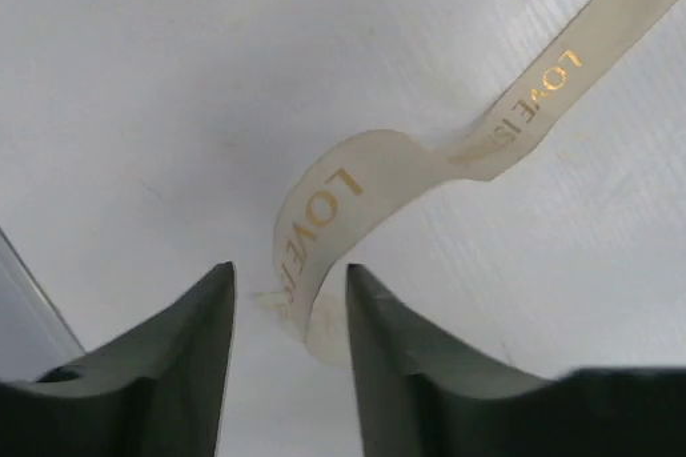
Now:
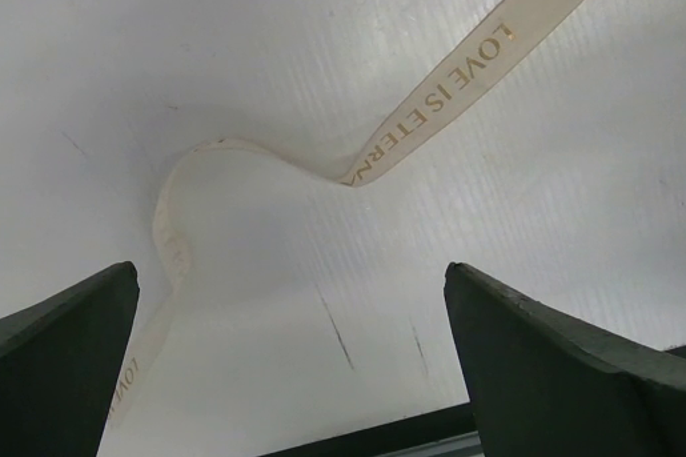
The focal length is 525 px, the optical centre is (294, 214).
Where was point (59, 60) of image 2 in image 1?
[129, 114]
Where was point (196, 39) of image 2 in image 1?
[246, 76]
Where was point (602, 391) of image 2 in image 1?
on the gripper
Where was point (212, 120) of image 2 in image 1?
[271, 152]
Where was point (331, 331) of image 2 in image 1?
hidden
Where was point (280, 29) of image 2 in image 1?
[324, 55]
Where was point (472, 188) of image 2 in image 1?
[550, 192]
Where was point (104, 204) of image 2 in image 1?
[184, 241]
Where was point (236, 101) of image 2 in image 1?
[291, 131]
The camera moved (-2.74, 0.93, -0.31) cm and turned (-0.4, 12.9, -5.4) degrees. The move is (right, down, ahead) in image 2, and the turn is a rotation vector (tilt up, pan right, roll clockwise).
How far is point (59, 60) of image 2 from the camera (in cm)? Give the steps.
Match in image 1: (129, 114)
Lens distortion: small
With the camera's turn undone = (129, 114) rotated by (0.4, -12.9, 5.4) degrees = (-2, 77)
Shift in x = -2 - 59 = -61 px
Pixels from centre = -2 - 294 = -296 px
Depth = (focal length * move right - pixels from centre * move ahead) / shift = (525 * (-2.74) - (-296) * (-0.31)) / (-61) = (-1438.5 - 91.76) / (-61) = -1530.26 / (-61) = 25.1 cm
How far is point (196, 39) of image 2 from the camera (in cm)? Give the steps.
Match in image 1: (246, 76)
Lens distortion: small
With the camera's turn undone = (246, 76) rotated by (0.4, -12.9, 5.4) degrees = (137, 56)
Shift in x = 137 - 196 = -59 px
Pixels from centre = 137 - 294 = -157 px
Depth = (focal length * move right - pixels from centre * move ahead) / shift = (525 * (-2.74) - (-157) * (-0.31)) / (-59) = (-1438.5 - 48.67) / (-59) = -1487.17 / (-59) = 25.2 cm
